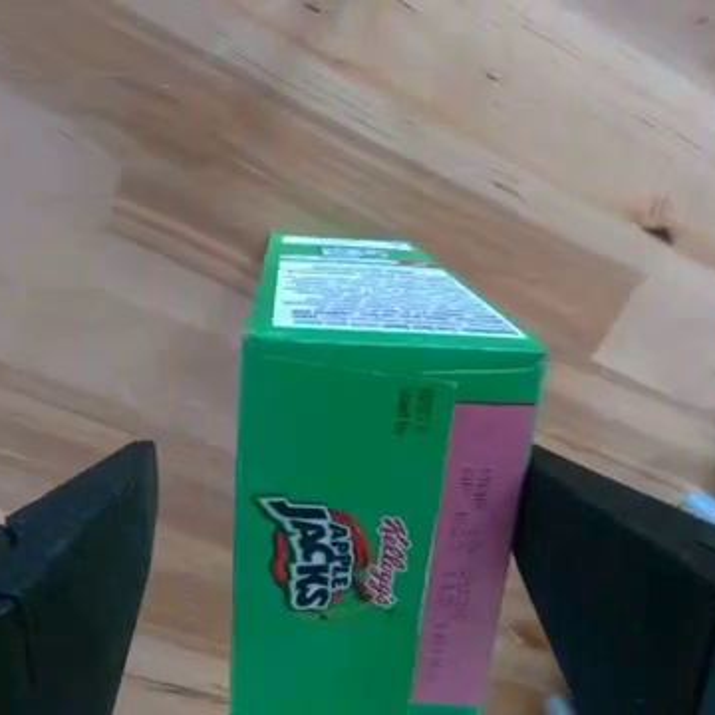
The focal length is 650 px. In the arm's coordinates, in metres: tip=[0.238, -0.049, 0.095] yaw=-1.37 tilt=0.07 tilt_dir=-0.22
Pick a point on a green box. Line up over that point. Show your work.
Green box: at (394, 374)
Spot straight below the gripper: (338, 468)
Error right in the picture ≈ 0.006 m
Error up in the picture ≈ 0.022 m
Picture right, in the arm's axes = (cos(yaw), sin(yaw)) = (cos(-1.37), sin(-1.37)) = (0.199, -0.980)
Picture up, in the arm's axes = (-sin(yaw), cos(yaw)) = (0.980, 0.199)
Move = error right · picture right + error up · picture up = 0.006 · (0.199, -0.980) + 0.022 · (0.980, 0.199) = (0.023, -0.002) m
Goal = tip + move = (0.238, -0.049) + (0.023, -0.002) = (0.261, -0.051) m
Length of the move = √(0.023² + (-0.002)²) = 0.023 m
Already lined up (within 0.02 m)? 0.023 ≥ 0.02, so no
